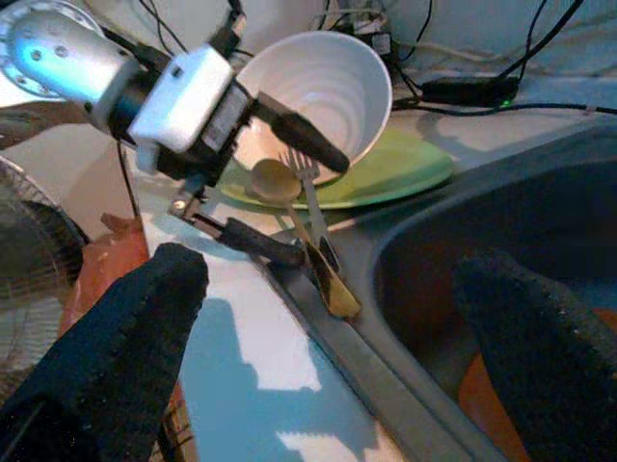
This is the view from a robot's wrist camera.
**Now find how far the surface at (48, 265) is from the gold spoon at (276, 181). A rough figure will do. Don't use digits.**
forty-one centimetres

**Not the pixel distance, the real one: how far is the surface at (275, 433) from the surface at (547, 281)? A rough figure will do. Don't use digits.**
thirteen centimetres

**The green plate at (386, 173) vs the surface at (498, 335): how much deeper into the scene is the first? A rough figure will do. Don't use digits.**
twenty-eight centimetres

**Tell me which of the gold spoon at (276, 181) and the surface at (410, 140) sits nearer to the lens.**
the gold spoon at (276, 181)

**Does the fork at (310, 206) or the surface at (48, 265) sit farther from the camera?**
the surface at (48, 265)

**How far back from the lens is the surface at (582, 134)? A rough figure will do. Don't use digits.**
thirty-nine centimetres

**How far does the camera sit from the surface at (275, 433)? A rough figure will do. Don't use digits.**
sixteen centimetres

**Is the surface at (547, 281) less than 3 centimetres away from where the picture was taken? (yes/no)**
no

